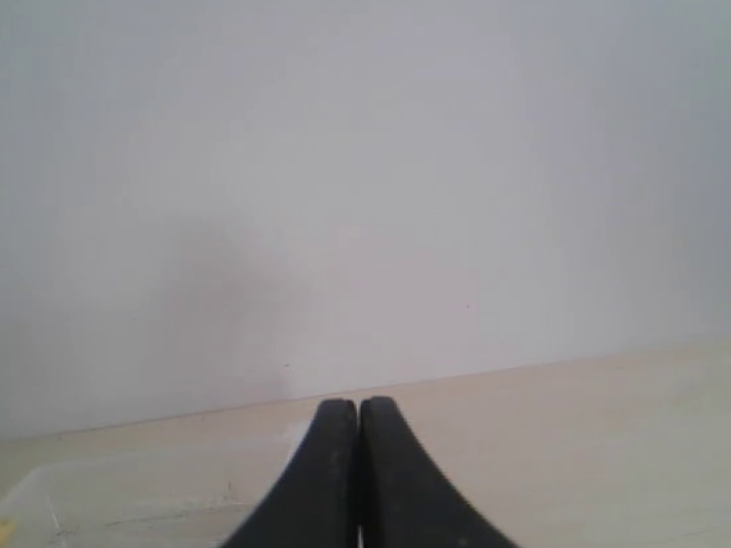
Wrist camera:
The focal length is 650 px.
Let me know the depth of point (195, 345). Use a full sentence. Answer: In camera coordinates, point (195, 345) has a depth of 726 millimetres.
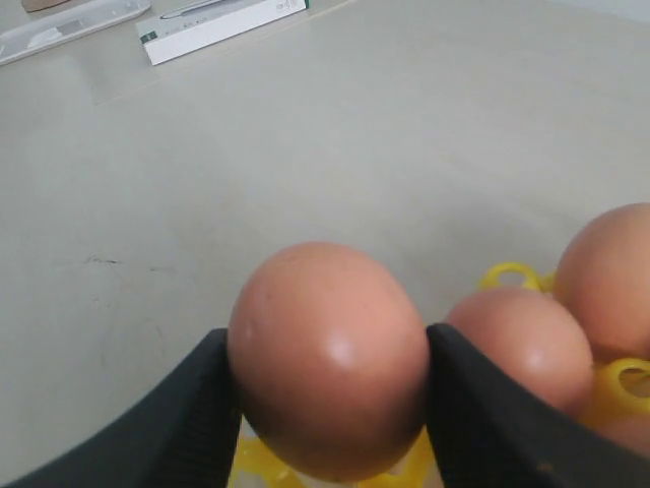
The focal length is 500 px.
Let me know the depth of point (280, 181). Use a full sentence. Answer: In camera coordinates, point (280, 181) has a depth of 337 millimetres.
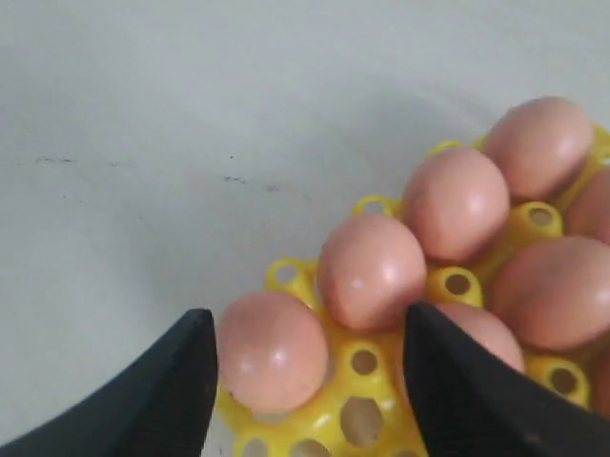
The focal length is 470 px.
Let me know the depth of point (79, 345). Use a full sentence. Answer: In camera coordinates, point (79, 345) has a depth of 239 millimetres.
